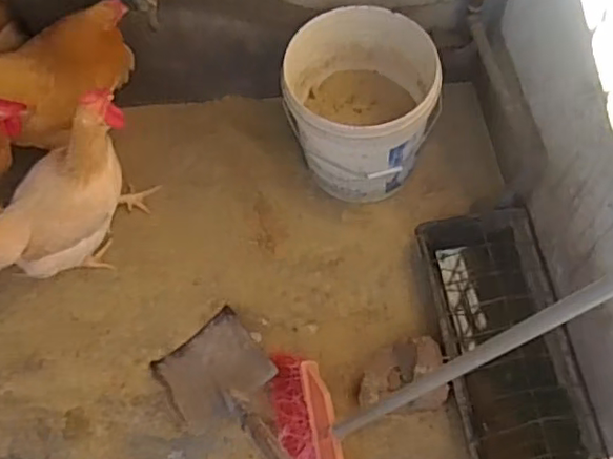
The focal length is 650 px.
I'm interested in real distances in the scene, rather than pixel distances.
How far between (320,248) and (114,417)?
21.15 inches

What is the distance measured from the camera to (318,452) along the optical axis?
46.56 inches

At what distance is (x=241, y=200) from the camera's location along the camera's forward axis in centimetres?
150.1

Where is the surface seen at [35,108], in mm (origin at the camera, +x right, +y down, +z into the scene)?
(-524, -238, 1302)

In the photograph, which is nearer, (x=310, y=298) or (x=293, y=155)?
(x=310, y=298)

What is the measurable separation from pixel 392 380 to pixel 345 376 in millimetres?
106

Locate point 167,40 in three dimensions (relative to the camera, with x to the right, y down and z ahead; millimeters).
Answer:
(-301, -418, 1437)

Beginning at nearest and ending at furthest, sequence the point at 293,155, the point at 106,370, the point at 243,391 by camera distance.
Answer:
1. the point at 243,391
2. the point at 106,370
3. the point at 293,155

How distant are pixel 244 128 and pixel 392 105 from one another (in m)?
0.374

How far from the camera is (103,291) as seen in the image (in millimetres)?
1454

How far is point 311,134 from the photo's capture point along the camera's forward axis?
1.286 m

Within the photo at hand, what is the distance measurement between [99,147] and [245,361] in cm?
49.2

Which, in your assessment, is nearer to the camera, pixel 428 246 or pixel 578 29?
pixel 578 29

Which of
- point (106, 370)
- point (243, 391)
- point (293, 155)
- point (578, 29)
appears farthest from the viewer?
point (293, 155)

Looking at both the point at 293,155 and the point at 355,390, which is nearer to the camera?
the point at 355,390

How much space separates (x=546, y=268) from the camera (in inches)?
52.22

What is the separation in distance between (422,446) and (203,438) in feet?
1.390

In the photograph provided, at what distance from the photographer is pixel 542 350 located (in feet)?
4.252

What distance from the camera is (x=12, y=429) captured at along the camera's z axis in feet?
4.479

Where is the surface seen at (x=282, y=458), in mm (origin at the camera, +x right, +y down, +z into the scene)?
(-31, 323, 952)

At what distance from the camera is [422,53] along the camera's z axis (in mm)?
1335

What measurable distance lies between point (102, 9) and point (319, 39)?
0.440 m

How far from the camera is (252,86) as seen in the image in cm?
155.7
